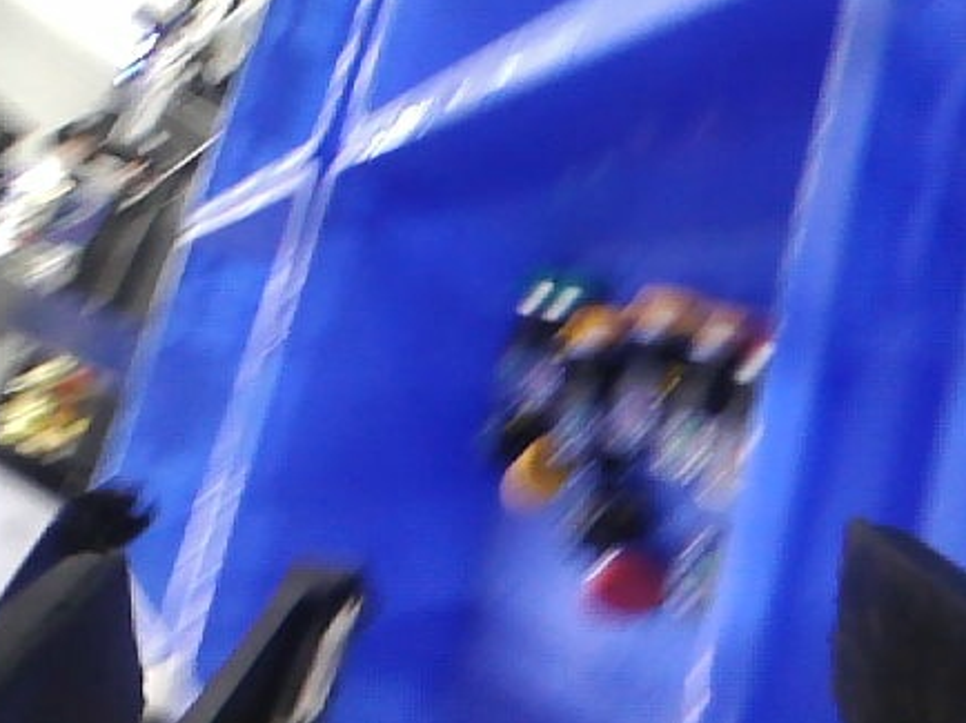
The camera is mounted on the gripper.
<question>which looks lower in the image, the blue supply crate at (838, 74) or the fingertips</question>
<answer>The fingertips</answer>
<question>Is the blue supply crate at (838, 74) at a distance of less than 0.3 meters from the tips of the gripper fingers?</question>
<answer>Yes</answer>
